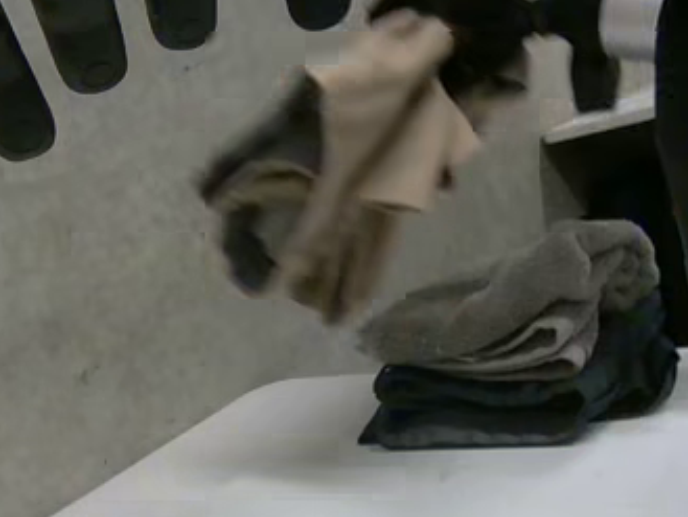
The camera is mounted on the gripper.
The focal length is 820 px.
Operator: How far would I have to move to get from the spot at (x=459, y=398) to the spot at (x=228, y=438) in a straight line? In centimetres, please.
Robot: Best guess: 30.3 centimetres.
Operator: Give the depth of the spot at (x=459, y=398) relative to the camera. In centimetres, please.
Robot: Somewhere near 63.0 centimetres.
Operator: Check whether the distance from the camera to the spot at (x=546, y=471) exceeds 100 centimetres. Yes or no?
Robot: No.
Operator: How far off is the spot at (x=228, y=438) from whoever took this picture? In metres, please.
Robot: Roughly 0.836 metres.
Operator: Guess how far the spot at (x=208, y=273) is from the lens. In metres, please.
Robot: It's 0.972 metres away.
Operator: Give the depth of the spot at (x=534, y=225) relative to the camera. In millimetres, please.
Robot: I'd say 1710 millimetres.
